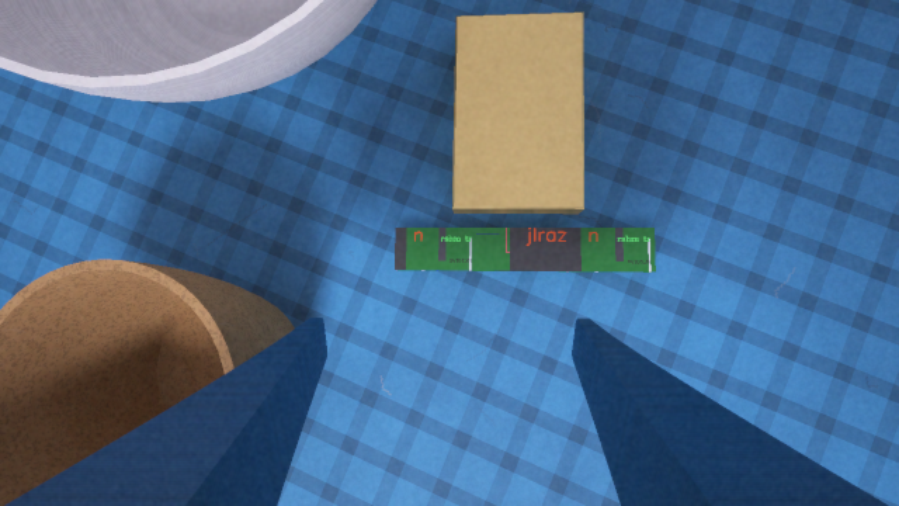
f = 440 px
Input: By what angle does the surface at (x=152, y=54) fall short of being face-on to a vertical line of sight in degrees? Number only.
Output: 42
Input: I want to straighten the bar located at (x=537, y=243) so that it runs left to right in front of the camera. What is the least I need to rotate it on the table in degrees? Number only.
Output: 1
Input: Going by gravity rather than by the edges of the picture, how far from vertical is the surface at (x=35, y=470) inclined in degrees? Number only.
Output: 4
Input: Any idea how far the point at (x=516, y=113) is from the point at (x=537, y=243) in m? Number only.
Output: 0.051
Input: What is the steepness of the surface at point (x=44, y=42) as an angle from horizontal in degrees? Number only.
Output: 65
